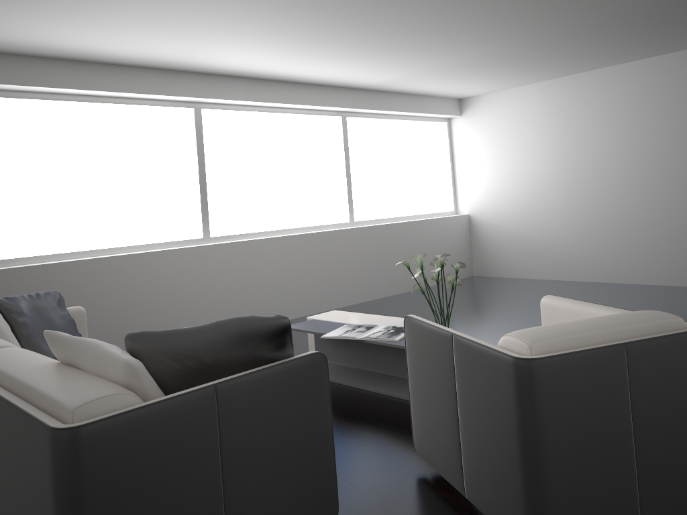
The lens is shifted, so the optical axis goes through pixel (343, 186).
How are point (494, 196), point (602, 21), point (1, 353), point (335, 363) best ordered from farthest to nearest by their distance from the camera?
point (494, 196) > point (602, 21) > point (335, 363) > point (1, 353)

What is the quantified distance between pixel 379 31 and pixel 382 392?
2.71 meters

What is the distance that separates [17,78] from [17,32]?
0.64m

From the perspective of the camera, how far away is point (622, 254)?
6771mm

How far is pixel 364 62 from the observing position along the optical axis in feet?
18.6

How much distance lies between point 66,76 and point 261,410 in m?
3.90

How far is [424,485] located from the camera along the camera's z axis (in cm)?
240

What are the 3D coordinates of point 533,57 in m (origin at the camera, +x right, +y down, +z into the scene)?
(1.93, -1.32, 6.02)

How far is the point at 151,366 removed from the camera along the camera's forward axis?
1945mm

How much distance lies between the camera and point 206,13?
12.9 feet

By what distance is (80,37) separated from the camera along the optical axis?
4.25m

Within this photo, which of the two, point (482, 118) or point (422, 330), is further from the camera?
point (482, 118)

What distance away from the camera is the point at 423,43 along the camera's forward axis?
5160 mm

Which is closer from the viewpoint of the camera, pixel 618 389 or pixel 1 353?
pixel 618 389

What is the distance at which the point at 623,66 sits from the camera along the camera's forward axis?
21.9ft

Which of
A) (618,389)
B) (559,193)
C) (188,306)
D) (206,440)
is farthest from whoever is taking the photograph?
(559,193)

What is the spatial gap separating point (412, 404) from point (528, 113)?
5.72 meters

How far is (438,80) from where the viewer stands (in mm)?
6877

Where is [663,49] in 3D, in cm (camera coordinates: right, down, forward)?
(331, -142, 611)

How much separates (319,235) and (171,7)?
327cm

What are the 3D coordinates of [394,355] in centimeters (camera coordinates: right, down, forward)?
(33, 110, 385)

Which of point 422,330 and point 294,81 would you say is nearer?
point 422,330

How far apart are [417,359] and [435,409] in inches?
8.6
